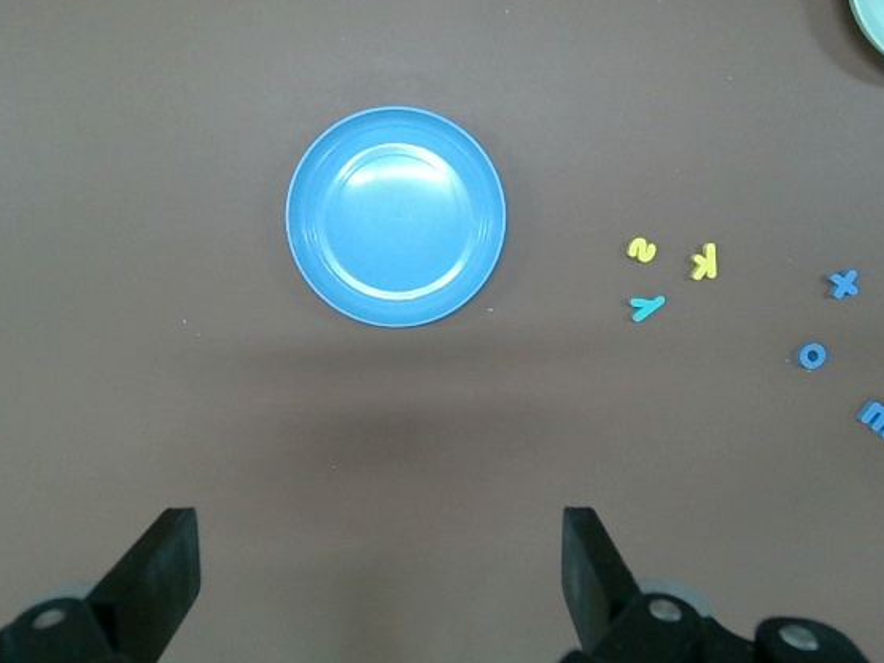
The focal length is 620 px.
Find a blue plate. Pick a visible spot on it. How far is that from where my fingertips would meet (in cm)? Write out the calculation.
Where the fingertips would meet: pixel (382, 521), depth: about 16.4 cm
Blue plate: pixel (396, 197), depth: about 56.4 cm
Forward = object depth - fingertip depth = 56.4 - 16.4 = 40.0 cm
Right of the fingertips: about -1.2 cm
Down from the fingertips: about -14.5 cm
Straight-line distance = sqrt(forward^2 + right^2 + down^2) = sqrt(40.0^2 + (-1.2)^2 + (-14.5)^2) = 42.6 cm
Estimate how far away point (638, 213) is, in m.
0.578
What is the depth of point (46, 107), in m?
0.563
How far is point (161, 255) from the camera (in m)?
0.580
